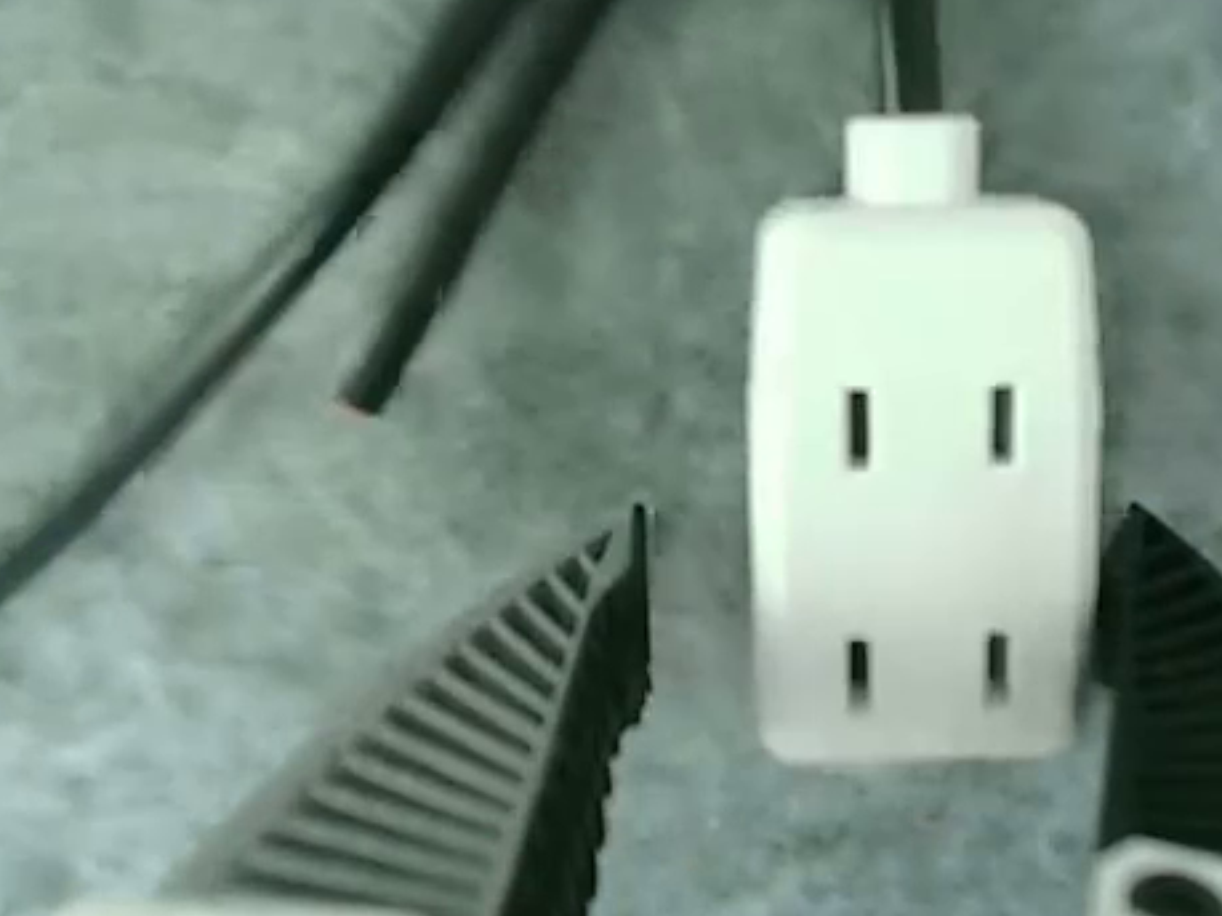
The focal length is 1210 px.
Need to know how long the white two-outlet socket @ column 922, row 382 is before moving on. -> 5.8 centimetres
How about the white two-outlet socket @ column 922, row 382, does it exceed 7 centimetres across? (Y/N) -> N
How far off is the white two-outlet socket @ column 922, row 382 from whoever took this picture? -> 10.6 centimetres
